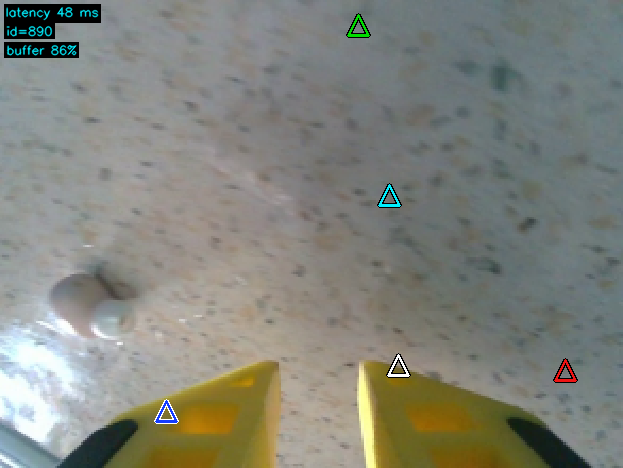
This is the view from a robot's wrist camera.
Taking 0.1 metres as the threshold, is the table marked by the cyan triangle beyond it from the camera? No
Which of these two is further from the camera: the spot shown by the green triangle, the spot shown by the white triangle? The spot shown by the white triangle
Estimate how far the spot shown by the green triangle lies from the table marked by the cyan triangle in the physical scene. 0.033 metres
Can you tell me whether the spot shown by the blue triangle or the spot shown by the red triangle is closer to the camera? The spot shown by the blue triangle
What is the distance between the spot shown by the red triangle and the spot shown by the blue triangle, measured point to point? 0.088 metres
